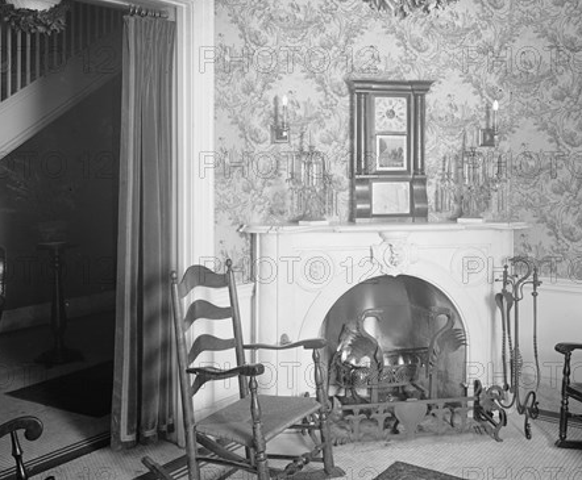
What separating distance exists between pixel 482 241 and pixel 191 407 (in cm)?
217

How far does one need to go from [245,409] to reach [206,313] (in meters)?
0.54

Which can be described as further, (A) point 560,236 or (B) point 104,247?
(B) point 104,247

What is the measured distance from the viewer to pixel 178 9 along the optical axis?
3788 mm

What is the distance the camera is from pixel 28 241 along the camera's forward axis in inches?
291

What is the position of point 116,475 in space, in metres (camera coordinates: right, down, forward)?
(-0.87, 1.17, 3.51)

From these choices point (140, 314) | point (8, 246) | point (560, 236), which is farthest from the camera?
point (8, 246)

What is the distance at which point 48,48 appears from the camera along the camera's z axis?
20.2 ft

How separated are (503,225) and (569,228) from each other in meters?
0.49

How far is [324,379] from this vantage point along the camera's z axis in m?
3.75

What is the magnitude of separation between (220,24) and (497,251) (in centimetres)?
216

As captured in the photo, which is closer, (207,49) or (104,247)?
(207,49)

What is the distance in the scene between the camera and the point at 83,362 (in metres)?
6.00

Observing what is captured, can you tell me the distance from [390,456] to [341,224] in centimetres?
141

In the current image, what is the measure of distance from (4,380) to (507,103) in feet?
13.7

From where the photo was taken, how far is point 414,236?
4.23 meters

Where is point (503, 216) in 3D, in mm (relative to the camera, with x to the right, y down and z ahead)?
(1427, -160, 4662)

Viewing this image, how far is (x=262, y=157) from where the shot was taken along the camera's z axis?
415 cm

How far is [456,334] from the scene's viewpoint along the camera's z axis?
4.42 meters

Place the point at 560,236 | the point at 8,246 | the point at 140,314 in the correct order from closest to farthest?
the point at 140,314 < the point at 560,236 < the point at 8,246

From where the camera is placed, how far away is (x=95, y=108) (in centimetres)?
773

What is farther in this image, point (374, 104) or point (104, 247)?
point (104, 247)

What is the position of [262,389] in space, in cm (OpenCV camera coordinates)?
(-17, 89, 417)
